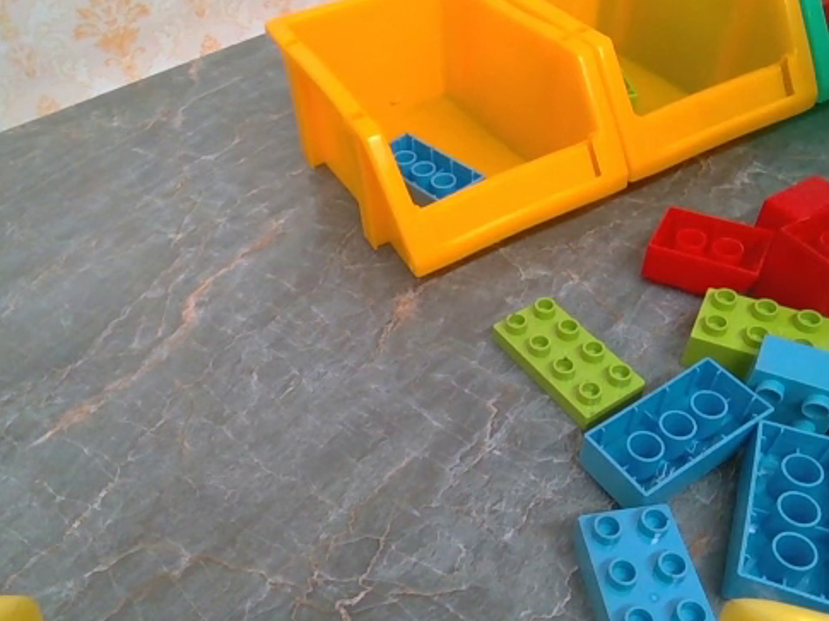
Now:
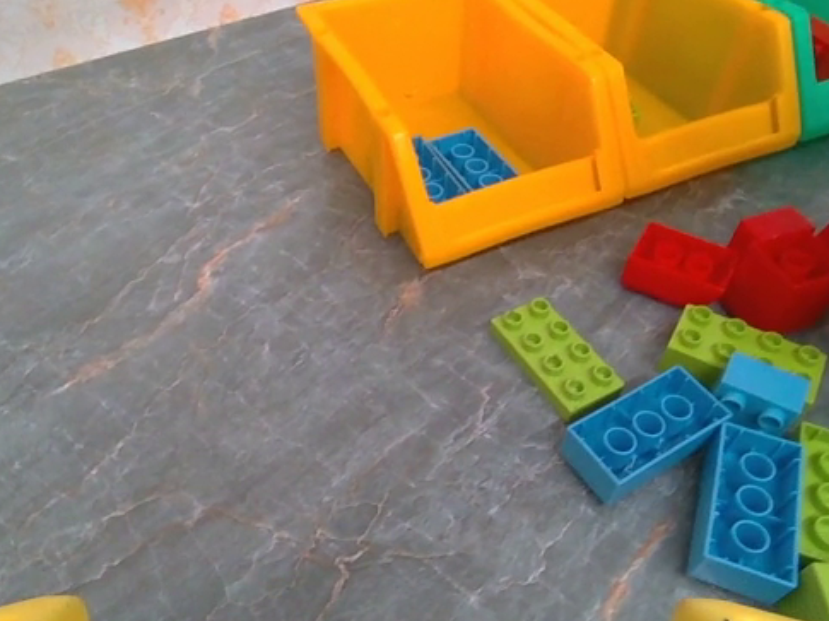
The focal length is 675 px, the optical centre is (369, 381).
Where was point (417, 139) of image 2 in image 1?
[397, 142]
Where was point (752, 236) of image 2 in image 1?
[781, 211]
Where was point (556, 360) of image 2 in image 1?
[566, 362]
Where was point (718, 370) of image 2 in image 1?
[750, 356]
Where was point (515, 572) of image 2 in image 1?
[537, 604]
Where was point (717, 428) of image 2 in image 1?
[755, 426]
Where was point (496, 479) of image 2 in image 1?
[509, 500]
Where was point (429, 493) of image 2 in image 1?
[436, 521]
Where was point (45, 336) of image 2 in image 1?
[26, 384]
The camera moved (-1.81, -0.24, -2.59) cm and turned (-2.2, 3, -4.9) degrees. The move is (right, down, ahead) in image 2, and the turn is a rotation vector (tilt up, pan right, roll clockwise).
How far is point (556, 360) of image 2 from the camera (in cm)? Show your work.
Match in image 1: (566, 362)
Lens distortion: small
With the camera's turn undone = (566, 362) rotated by (2.2, -3, 4.9) degrees = (530, 352)
Shift in x = 530 - 556 = -26 px
Pixels from centre = 530 - 369 = 161 px
Depth = (focal length × move right - pixels from centre × move ahead) / shift = (675 × (-1.81) - 161 × (-2.59)) / (-26) = (-1221.75 - (-416.99)) / (-26) = -804.76 / (-26) = 31.0 cm
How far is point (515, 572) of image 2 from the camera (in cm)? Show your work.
Match in image 1: (537, 604)
Lens distortion: small
With the camera's turn undone = (537, 604) rotated by (2.2, -3, 4.9) degrees = (480, 585)
Shift in x = 480 - 515 = -35 px
Pixels from centre = 480 - 369 = 111 px
Depth = (focal length × move right - pixels from centre × move ahead) / shift = (675 × (-1.81) - 111 × (-2.59)) / (-35) = (-1221.75 - (-287.49)) / (-35) = -934.26 / (-35) = 26.7 cm
